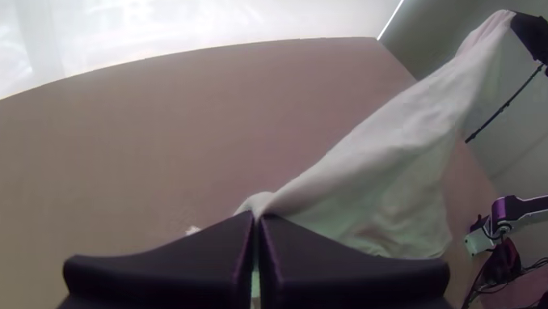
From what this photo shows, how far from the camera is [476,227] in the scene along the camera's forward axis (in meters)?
0.50

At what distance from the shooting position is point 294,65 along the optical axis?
24.59 inches

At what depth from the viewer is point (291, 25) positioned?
0.86 meters

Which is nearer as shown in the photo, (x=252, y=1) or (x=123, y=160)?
(x=123, y=160)

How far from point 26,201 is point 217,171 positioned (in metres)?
0.31

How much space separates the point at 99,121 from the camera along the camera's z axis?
1.281 feet

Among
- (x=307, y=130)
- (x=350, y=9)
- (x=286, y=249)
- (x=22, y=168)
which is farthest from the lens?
(x=350, y=9)

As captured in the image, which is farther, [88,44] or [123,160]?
[88,44]

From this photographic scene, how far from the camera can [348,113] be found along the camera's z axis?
23.29 inches

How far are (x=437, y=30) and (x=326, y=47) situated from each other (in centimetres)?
74.8

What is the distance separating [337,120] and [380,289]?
1.794ft

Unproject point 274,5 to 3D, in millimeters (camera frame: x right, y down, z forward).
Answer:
(7, -446, 752)

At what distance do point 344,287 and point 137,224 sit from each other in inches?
14.13

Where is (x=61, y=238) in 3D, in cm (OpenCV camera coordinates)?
(-28.0, 11.6, 28.1)

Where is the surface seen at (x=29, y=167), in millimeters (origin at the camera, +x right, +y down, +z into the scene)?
(-373, 23, 306)

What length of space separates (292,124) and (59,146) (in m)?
0.41

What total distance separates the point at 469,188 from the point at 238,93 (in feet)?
2.08

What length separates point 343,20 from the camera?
96.2 cm

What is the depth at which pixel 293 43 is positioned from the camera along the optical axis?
67.9 centimetres

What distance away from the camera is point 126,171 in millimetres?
367

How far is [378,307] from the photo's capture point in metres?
0.04

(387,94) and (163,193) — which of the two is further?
(387,94)

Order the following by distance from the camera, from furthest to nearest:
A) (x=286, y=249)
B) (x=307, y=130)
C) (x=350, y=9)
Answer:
(x=350, y=9), (x=307, y=130), (x=286, y=249)
